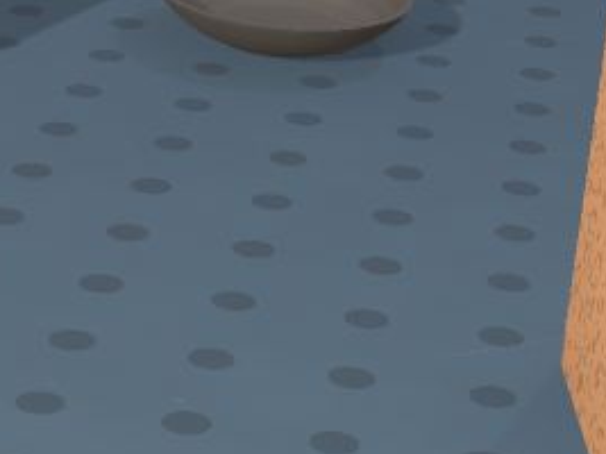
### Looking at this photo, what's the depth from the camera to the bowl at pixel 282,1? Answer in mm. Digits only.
980

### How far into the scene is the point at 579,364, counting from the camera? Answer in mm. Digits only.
680

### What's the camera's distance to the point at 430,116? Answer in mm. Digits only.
887

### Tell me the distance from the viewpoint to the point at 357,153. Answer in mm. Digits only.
848

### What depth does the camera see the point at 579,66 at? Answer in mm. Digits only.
953

